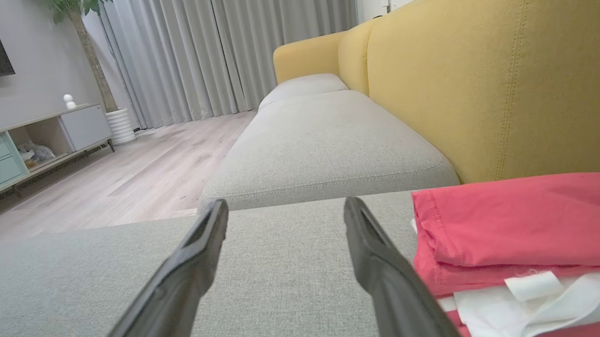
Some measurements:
measured depth of the spot at pixel column 318, row 159: 0.6 m
the spot at pixel column 181, row 202 range from camera: 1.4 m
nearer the camera, the spot at pixel column 550, row 216 or the spot at pixel column 211, row 115: The spot at pixel column 550, row 216
the spot at pixel column 537, row 238 or the spot at pixel column 339, row 3 nearer camera: The spot at pixel column 537, row 238
